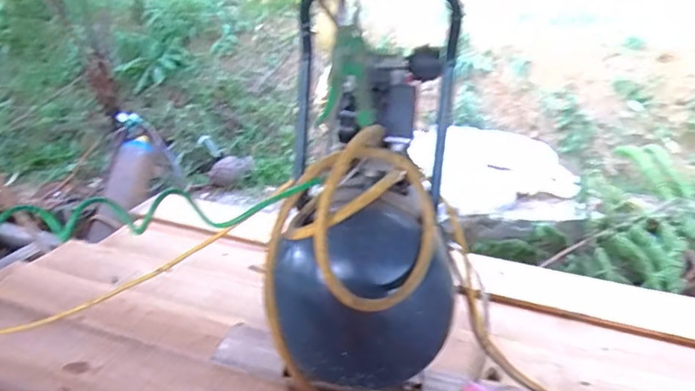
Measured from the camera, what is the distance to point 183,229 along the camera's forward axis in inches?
57.45

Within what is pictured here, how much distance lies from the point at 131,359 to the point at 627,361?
1.028 m

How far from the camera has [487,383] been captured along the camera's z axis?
94.9 centimetres

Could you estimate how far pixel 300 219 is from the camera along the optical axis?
743 mm

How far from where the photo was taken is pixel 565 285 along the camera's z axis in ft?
4.942

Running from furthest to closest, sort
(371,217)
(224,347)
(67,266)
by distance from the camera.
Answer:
(67,266)
(224,347)
(371,217)

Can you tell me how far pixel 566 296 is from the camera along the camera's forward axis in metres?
1.432

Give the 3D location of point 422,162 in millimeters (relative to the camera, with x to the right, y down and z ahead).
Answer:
(426, -190, 2923)

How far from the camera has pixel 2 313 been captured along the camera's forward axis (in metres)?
1.061

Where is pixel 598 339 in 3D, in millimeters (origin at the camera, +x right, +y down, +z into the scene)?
(572, 330, 1215)

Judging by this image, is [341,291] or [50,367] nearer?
[341,291]

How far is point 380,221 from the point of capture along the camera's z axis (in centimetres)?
72.0

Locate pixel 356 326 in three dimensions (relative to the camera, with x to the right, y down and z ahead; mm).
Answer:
(11, 192, 738)

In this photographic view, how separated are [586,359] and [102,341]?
1.013 metres

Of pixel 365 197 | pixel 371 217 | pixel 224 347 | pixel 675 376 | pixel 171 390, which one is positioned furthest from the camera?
pixel 675 376

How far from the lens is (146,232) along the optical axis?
4.733 ft

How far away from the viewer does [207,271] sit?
4.593ft

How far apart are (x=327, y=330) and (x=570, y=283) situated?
3.391 feet

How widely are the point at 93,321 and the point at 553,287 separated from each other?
3.965 ft

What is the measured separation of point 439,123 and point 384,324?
0.297m

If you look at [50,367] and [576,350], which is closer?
[50,367]

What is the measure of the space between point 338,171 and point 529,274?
1.090m

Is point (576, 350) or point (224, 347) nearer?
point (224, 347)
